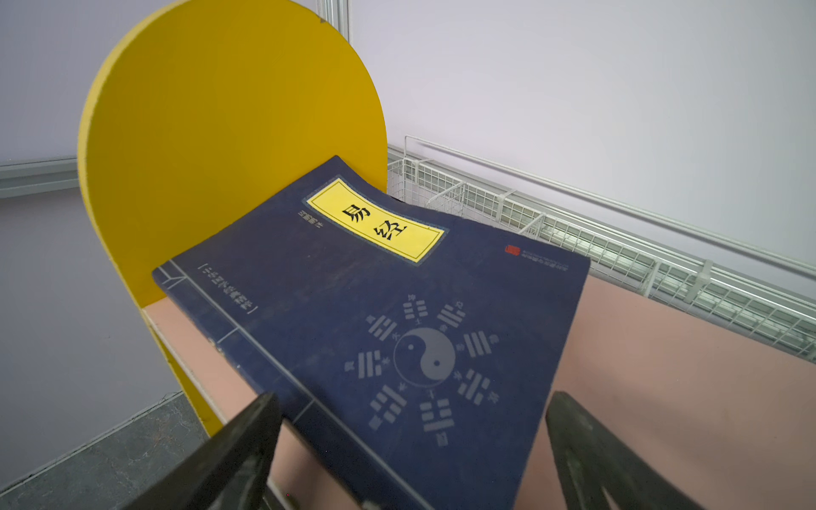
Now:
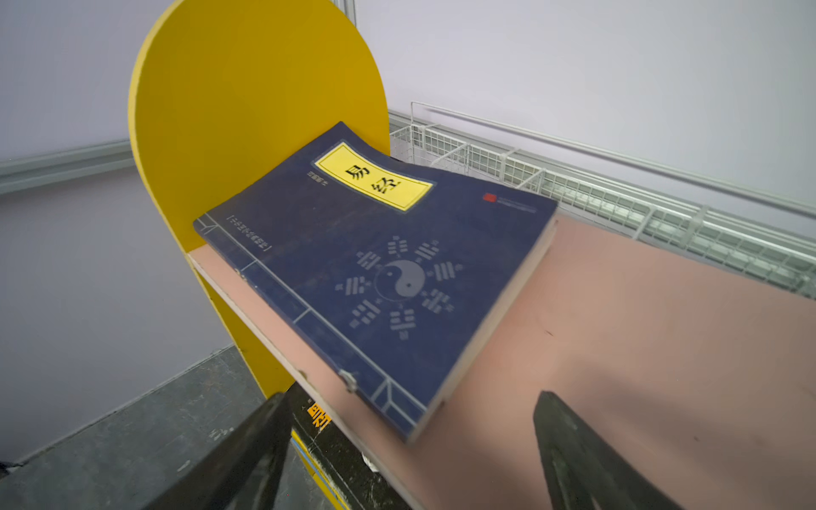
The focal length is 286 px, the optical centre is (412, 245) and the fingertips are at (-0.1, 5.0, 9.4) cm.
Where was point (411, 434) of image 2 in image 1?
out of view
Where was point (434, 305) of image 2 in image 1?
[473, 393]
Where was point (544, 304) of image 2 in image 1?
[581, 384]
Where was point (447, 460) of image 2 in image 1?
out of view
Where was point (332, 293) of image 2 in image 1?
[341, 375]
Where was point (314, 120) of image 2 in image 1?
[304, 153]
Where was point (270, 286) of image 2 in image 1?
[259, 365]
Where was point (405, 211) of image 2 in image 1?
[417, 262]
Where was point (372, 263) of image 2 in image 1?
[388, 332]
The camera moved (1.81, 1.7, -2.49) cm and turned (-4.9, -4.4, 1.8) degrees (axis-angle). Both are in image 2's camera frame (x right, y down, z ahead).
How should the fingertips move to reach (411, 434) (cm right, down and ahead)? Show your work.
Same point in image 1: out of view, so can't triangulate
Estimated depth ≈ 9.8 cm
Right of the camera ≈ -0.1 cm
Down from the camera ≈ 6.0 cm
Offset = (right, down, depth) − fingertips = (-0.1, 6.0, 9.8) − (-0.1, 5.0, 9.4) = (0.0, 1.0, 0.4) cm
If I closed now, would that point be between the fingertips? maybe
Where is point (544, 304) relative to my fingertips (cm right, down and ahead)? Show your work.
Same point in image 1: (581, 384)
Lens distortion: small
Without the rotation = (581, 384) rotated by (4.9, 4.4, -1.8) degrees = (609, 355)
Parallax in x = 609 − 544 = 65 px
Pixels from centre = 609 − 412 = 197 px
Depth = (focal length × move right − pixels from centre × move ahead) ÷ parallax = (286 × 1.81 − 197 × (-2.49)) ÷ 65 = (517.66 − (-490.53)) ÷ 65 = 1008.19 ÷ 65 = 15.5 cm
Right of the camera ≈ 7.2 cm
Down from the camera ≈ 3.0 cm
Offset = (right, down, depth) − fingertips = (7.2, 3.0, 15.5) − (-0.1, 5.0, 9.4) = (7.3, -2.0, 6.1) cm
If I closed now, would that point be between the fingertips? no
